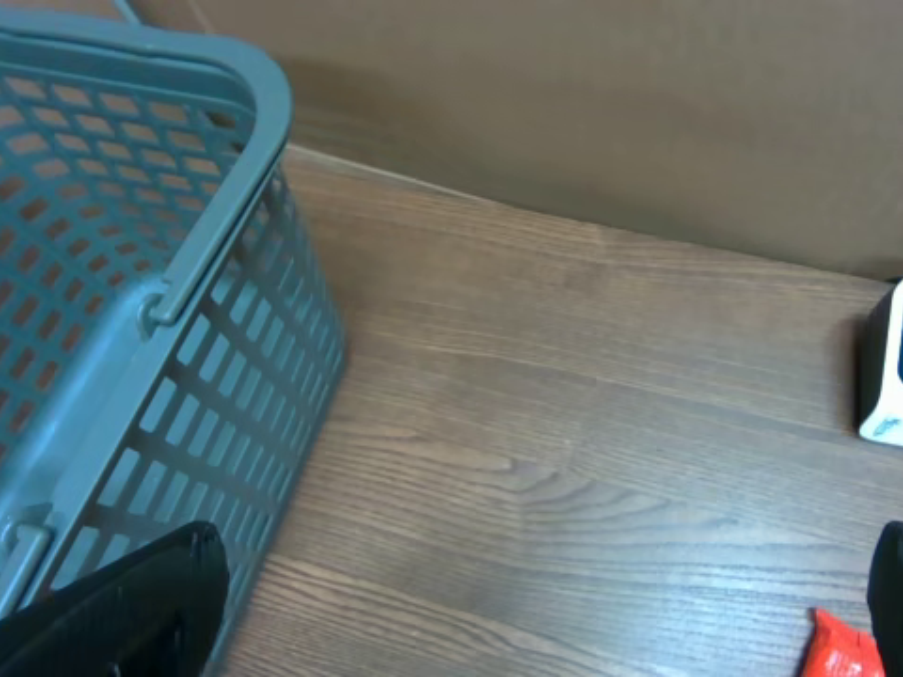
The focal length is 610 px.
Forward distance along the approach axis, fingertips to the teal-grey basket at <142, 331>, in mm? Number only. 179
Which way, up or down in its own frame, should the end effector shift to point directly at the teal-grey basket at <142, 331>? down
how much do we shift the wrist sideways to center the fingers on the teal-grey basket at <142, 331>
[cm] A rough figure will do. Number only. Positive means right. -18
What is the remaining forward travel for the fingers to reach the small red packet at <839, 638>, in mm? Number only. 231
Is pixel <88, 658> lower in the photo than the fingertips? yes
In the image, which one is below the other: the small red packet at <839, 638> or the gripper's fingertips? the small red packet at <839, 638>
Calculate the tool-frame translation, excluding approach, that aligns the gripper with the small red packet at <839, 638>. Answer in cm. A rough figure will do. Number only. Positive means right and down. (+22, +32)
